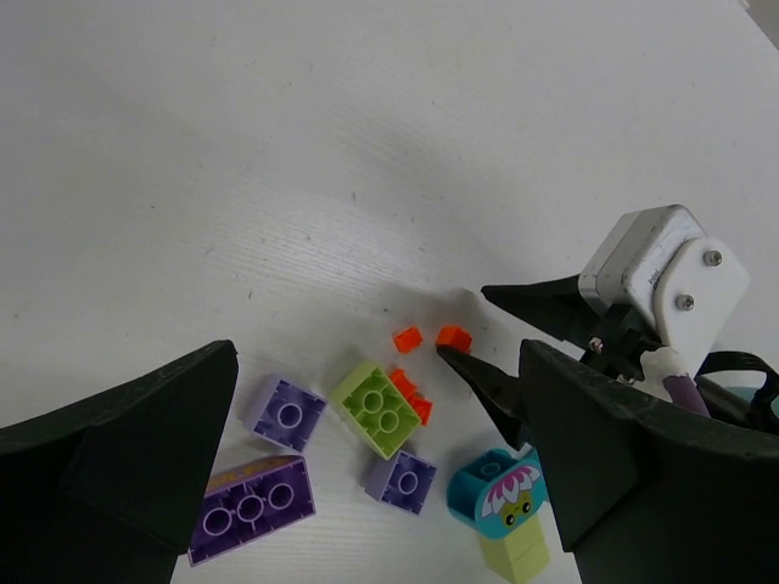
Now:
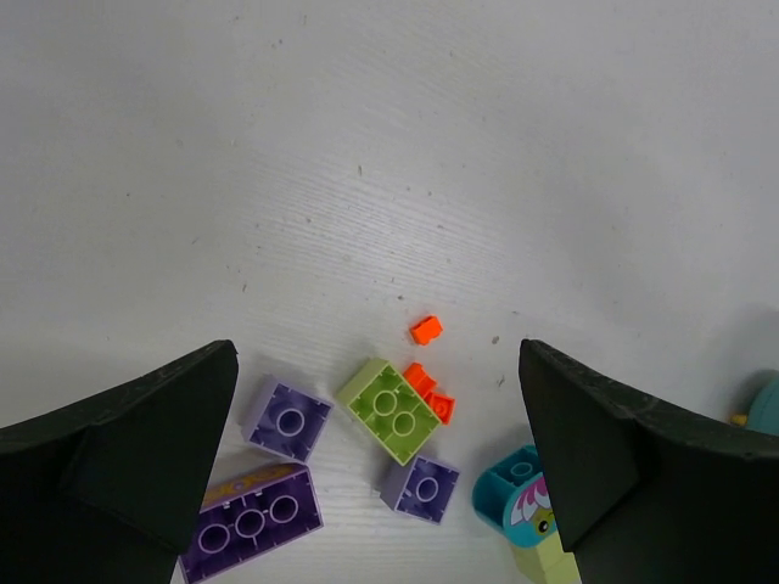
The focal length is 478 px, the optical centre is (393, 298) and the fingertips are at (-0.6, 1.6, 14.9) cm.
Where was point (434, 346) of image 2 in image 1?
[415, 354]
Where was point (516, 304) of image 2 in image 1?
[485, 321]
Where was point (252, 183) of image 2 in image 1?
[260, 203]
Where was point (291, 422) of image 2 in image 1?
[290, 416]
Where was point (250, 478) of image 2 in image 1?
[250, 468]
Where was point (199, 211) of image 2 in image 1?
[212, 225]
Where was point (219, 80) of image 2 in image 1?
[235, 114]
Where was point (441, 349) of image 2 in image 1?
[421, 357]
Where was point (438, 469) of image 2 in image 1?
[418, 464]
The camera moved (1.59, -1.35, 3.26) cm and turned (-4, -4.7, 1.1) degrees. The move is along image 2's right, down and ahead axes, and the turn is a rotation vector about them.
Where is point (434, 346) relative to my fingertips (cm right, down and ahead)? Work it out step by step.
Match in image 1: (415, 354)
Lens distortion: small
Corrected for the turn = (415, 354) rotated by (4, 4.7, -1.1) degrees = (455, 320)
Disparity in y = 320 - 346 = -26 px
Pixels from centre = 320 - 298 = 22 px
Depth = (focal length × move down - pixels from centre × move ahead) / disparity = (478 × (-1.35) - 22 × 3.26) / (-26) = (-645.3 - 71.72) / (-26) = -717.02 / (-26) = 27.6 cm
Right of the camera = (x - centre x) × depth / focal length = (434 - 393) × 27.6 / 478 = 2.4 cm
Down from the camera = (y - centre y) × depth / focal length = (346 - 298) × 27.6 / 478 = 2.8 cm
Offset = (right, down, depth) - fingertips = (2.4, 2.8, 27.6) - (-0.6, 1.6, 14.9) = (3.0, 1.2, 12.7) cm
Between the fingers? no
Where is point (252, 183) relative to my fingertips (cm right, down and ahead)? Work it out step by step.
Match in image 1: (260, 203)
Lens distortion: small
Corrected for the turn = (260, 203) rotated by (4, 4.7, -1.1) degrees = (298, 172)
Disparity in x = 298 - 252 = 46 px
Pixels from centre = 298 - 393 = -95 px
Depth = (focal length × move right - pixels from centre × move ahead) / disparity = (478 × 1.59 - (-95) × 3.26) / 46 = (760.02 - (-309.7)) / 46 = 1069.72 / 46 = 23.3 cm
Right of the camera = (x - centre x) × depth / focal length = (252 - 393) × 23.3 / 478 = -6.9 cm
Down from the camera = (y - centre y) × depth / focal length = (183 - 298) × 23.3 / 478 = -5.6 cm
Offset = (right, down, depth) - fingertips = (-6.9, -5.6, 23.3) - (-0.6, 1.6, 14.9) = (-6.3, -7.2, 8.4) cm
Between the fingers? no
